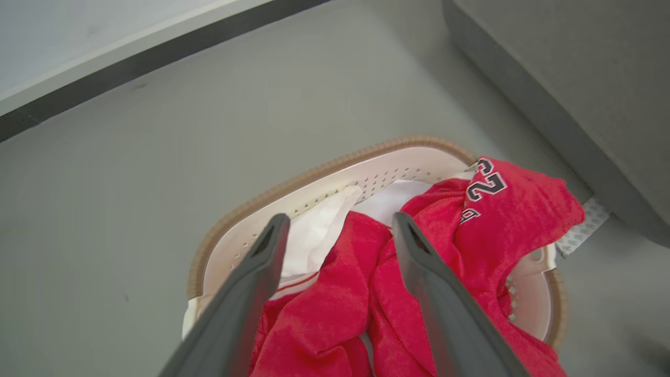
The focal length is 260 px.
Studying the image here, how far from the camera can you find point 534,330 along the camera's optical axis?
207 mm

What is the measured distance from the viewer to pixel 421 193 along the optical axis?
0.953 feet

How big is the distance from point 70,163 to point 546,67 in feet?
2.249

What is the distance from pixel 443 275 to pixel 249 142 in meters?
0.377

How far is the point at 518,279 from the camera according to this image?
0.228 m

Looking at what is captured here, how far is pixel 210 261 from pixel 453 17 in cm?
47.5

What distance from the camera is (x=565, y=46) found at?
10.97 inches

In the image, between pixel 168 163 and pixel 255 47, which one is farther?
pixel 255 47

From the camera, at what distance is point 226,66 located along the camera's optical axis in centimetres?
45.6

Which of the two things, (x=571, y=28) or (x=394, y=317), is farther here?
(x=571, y=28)

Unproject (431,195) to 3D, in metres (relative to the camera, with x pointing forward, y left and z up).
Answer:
(0.260, -0.100, -0.014)

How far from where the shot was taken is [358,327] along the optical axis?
22.0 centimetres

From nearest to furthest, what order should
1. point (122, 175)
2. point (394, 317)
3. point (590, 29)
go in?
point (394, 317) < point (590, 29) < point (122, 175)

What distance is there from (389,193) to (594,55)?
0.268m

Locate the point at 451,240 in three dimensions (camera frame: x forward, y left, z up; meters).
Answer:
(0.236, -0.111, -0.055)

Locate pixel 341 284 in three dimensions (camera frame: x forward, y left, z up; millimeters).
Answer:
(230, -8, -93)

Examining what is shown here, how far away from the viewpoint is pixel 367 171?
26.8 centimetres

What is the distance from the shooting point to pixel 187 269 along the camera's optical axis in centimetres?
33.2

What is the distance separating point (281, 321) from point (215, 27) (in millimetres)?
482

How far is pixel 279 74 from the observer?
0.451m

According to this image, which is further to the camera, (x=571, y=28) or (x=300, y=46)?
(x=300, y=46)

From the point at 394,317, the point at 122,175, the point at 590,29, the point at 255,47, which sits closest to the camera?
the point at 394,317

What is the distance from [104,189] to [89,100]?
181 mm
